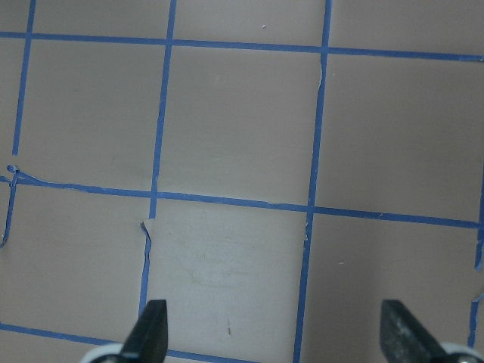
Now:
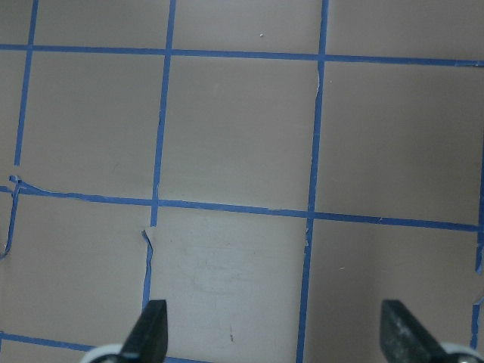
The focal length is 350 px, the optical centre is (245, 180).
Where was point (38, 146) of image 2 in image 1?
[36, 136]
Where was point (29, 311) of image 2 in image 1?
[27, 302]
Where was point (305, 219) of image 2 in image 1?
[305, 214]
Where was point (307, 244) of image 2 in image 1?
[306, 239]
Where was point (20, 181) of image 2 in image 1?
[17, 171]
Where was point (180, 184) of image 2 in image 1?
[179, 176]
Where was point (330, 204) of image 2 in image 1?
[330, 199]
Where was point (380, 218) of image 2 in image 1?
[381, 214]
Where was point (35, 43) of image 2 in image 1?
[33, 31]
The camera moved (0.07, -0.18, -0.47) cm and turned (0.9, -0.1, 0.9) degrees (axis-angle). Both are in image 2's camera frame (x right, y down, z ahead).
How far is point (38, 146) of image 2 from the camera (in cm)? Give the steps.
Same point in image 1: (36, 136)
Lens distortion: small
Corrected for the turn = (36, 136) rotated by (-0.9, 0.1, -0.9) degrees = (37, 145)
Parallax in x = 37 - 38 = -1 px, too small to triangulate
Depth by eye ~ 57.4 cm
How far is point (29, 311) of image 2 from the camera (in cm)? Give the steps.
Same point in image 1: (27, 302)
Lens distortion: small
Corrected for the turn = (27, 302) rotated by (-0.9, 0.1, -0.9) degrees = (29, 311)
Parallax in x = 29 - 29 = 0 px, too small to triangulate
Depth by eye ~ 56.3 cm
